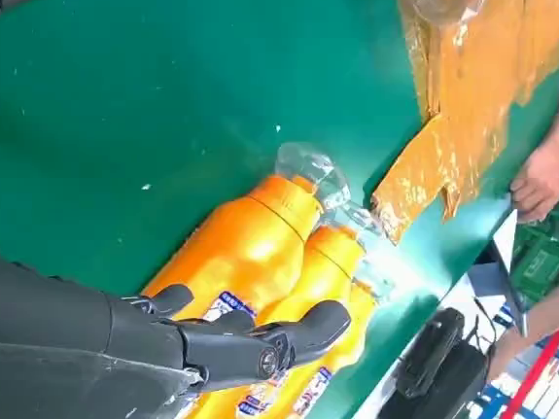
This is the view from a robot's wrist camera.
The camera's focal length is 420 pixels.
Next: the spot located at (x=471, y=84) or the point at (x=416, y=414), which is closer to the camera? spot located at (x=471, y=84)
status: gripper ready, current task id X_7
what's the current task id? the current task id is X_7.
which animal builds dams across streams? beavers build dams out of branches and mud.
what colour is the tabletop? green
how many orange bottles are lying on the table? three
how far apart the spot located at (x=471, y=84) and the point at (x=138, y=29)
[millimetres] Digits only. 398
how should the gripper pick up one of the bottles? close gently around the middle of its body and avoid pulling on the clear cap.
